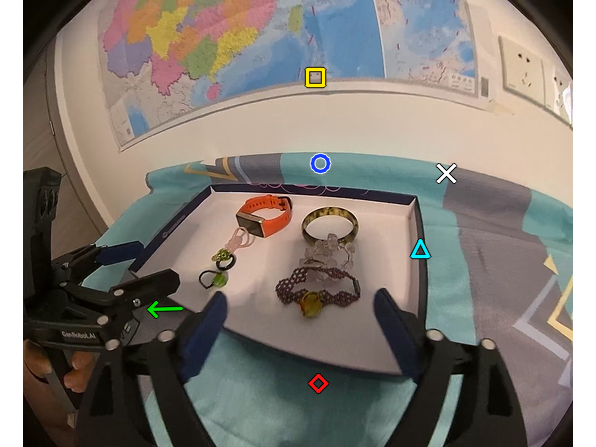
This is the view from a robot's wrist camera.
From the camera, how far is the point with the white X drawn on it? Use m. 0.230
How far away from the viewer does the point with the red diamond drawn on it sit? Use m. 0.121
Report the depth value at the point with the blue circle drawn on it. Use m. 0.296
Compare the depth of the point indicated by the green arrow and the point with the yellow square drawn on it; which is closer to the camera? point indicated by the green arrow
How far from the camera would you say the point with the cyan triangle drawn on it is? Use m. 0.165
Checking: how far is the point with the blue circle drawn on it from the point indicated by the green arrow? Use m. 0.298
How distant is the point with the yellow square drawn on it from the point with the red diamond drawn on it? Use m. 0.339
